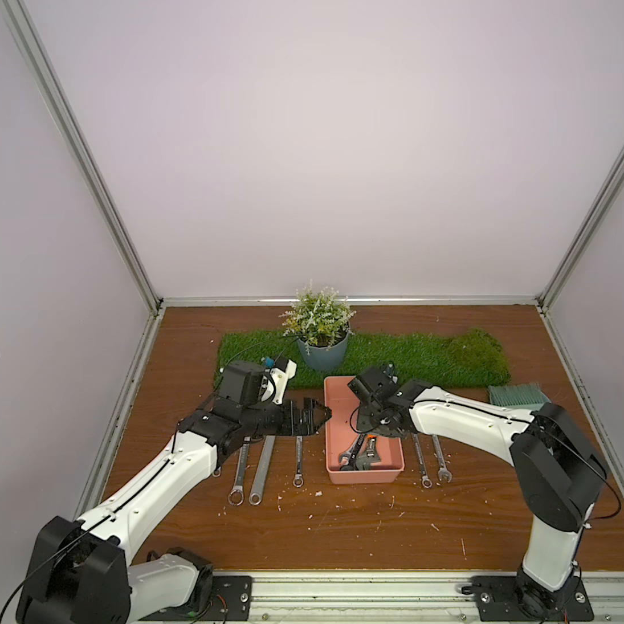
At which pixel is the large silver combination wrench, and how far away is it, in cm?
(256, 497), 86.5 cm
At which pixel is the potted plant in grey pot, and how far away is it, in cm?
(319, 318), 94.9 cm
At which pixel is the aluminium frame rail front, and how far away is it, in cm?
(354, 602), 75.5 cm
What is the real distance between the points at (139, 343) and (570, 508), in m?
1.124
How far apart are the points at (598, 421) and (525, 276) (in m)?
0.431
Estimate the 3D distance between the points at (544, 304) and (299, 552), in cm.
97.8
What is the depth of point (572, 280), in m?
1.159
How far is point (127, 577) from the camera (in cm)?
42.7
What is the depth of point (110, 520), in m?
0.446
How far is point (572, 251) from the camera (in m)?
1.094
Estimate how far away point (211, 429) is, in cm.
59.3
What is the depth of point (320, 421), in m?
0.749
